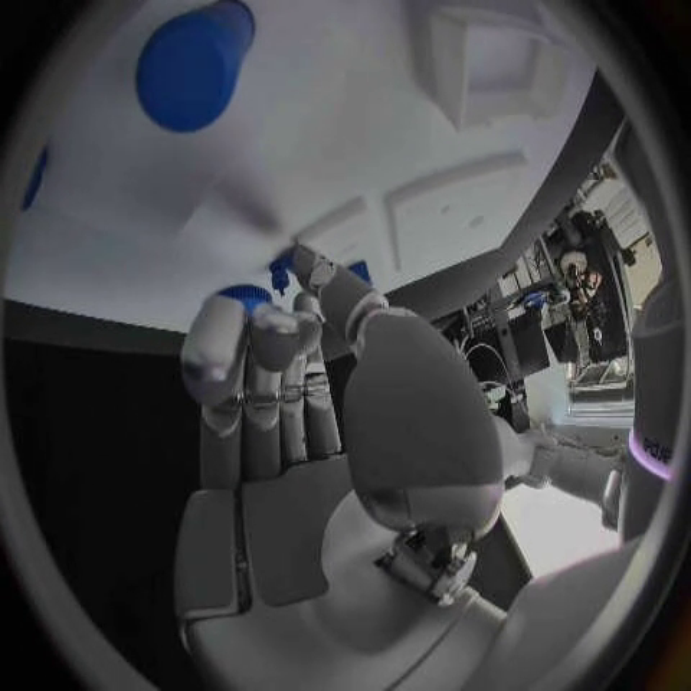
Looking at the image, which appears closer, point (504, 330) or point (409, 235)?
point (409, 235)

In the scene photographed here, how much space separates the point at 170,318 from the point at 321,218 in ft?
0.534

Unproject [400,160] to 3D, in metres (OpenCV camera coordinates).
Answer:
(0.035, -0.086, 0.090)

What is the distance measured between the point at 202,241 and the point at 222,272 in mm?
34

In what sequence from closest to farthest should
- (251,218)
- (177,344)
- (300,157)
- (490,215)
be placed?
(300,157) → (251,218) → (490,215) → (177,344)

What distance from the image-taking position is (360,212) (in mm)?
112

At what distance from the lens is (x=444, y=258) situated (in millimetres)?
206

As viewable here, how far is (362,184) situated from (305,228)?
0.044m

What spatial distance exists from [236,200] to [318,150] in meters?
0.047

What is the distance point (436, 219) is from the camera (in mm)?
133

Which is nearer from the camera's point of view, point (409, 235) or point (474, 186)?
point (474, 186)

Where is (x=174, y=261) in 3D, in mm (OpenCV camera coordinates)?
(-110, -45, 96)

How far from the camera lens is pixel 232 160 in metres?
0.063

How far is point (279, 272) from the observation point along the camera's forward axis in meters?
0.136

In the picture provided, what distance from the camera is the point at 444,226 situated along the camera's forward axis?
14.4cm

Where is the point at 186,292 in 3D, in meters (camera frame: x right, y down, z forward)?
(-0.127, -0.035, 0.128)

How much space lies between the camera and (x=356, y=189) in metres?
0.103

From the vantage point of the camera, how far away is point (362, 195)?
0.356ft

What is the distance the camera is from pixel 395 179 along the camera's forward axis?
10.2cm

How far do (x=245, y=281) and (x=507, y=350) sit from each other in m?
1.329

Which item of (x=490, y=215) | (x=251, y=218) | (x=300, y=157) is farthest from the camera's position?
(x=490, y=215)

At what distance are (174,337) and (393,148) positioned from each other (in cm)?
26.8

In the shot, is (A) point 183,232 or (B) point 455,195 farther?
(B) point 455,195
